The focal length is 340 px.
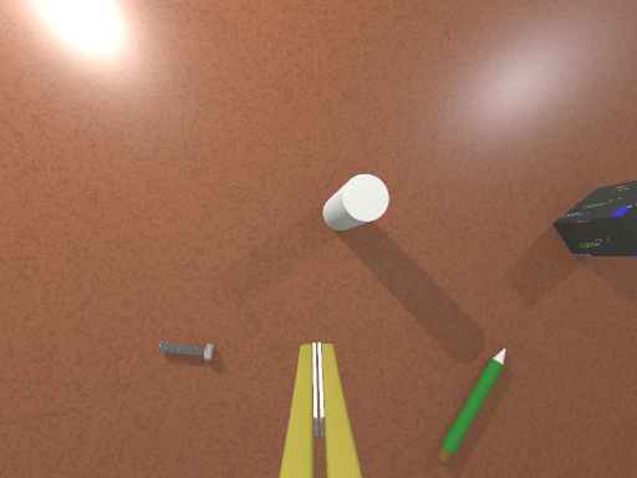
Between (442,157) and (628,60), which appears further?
(628,60)

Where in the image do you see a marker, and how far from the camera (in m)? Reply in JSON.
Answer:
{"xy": [470, 408], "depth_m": 0.331}

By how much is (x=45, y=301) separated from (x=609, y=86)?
62.4 centimetres

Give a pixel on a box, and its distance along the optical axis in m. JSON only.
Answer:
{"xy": [602, 223], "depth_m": 0.316}

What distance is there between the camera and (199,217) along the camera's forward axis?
12.35 inches

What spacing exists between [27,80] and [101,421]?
306mm

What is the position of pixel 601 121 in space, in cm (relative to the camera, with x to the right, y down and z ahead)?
(32.4, -13.5, 38.6)

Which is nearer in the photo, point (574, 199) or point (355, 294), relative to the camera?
point (355, 294)

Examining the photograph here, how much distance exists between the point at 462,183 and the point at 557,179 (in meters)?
0.115

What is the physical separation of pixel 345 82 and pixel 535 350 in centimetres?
34.4

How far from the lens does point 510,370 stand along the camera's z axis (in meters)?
0.353

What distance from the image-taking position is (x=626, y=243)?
30.8cm

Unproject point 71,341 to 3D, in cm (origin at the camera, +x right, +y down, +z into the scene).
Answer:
(-21.4, 8.9, 29.2)

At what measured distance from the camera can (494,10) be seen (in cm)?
37.2

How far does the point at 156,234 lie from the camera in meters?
0.307

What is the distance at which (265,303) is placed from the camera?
319mm

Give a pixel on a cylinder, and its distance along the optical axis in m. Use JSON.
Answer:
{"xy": [356, 203], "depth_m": 0.247}

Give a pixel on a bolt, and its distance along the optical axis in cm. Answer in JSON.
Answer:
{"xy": [188, 349], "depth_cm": 29.8}

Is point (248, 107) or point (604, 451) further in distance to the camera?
point (604, 451)

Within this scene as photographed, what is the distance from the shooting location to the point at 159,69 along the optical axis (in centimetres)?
31.5

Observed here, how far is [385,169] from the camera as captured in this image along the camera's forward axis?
34.3cm
